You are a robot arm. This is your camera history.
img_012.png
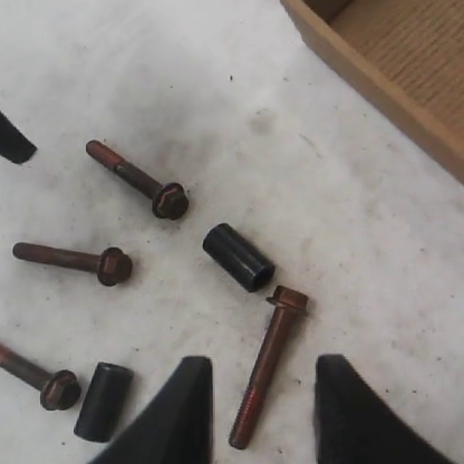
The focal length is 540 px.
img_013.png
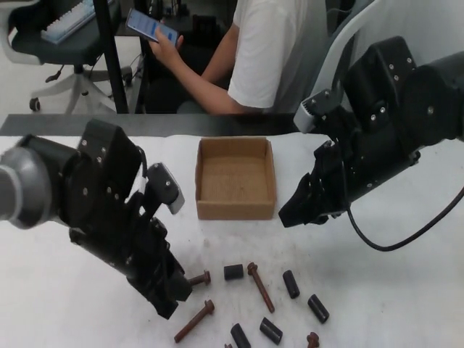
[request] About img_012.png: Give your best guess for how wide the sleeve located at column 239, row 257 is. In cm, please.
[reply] About 1.7 centimetres.
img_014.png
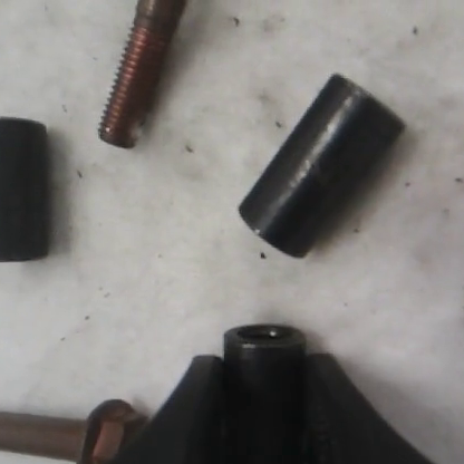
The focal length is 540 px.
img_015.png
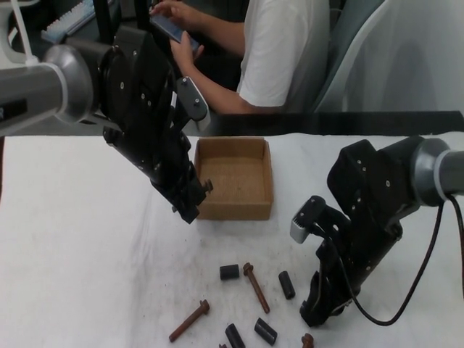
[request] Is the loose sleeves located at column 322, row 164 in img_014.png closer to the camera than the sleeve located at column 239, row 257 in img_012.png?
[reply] Yes.
